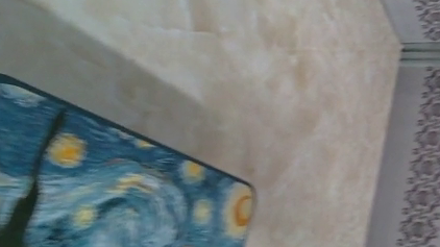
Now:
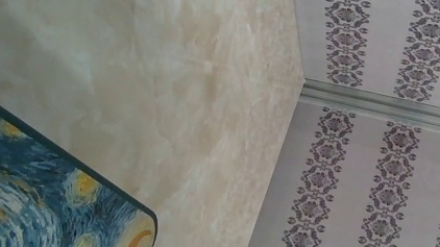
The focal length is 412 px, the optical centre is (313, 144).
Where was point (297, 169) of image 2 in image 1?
[409, 131]
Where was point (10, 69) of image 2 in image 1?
[148, 102]
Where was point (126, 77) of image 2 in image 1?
[226, 87]
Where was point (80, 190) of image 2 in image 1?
[191, 172]
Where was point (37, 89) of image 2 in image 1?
[166, 111]
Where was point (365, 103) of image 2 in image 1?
out of view
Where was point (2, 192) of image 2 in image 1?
[146, 178]
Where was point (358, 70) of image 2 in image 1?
out of view
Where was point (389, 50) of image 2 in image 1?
out of view
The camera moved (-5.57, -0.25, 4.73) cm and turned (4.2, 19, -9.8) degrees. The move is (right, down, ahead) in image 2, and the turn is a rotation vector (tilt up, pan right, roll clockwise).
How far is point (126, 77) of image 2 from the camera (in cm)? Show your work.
Match in image 1: (226, 87)
Lens distortion: small
With the camera's turn undone = (226, 87) rotated by (-4.2, -19, 9.8) degrees = (79, 84)
Shift in x = 79 − 126 = -47 px
Pixels from centre = 79 − 313 = -234 px
Depth = (focal length × move right − pixels from centre × move ahead) ÷ shift = (412 × (-5.57) − (-234) × 4.73) ÷ (-47) = (-2294.84 − (-1106.82)) ÷ (-47) = -1188.02 ÷ (-47) = 25.3 cm
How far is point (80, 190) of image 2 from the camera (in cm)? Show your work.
Match in image 1: (191, 172)
Lens distortion: small
With the camera's turn undone = (191, 172) rotated by (-4.2, -19, 9.8) degrees = (12, 172)
Shift in x = 12 − 80 = -68 px
Pixels from centre = 12 − 313 = -301 px
Depth = (focal length × move right − pixels from centre × move ahead) ÷ shift = (412 × (-5.57) − (-301) × 4.73) ÷ (-68) = (-2294.84 − (-1423.73)) ÷ (-68) = -871.11 ÷ (-68) = 12.8 cm
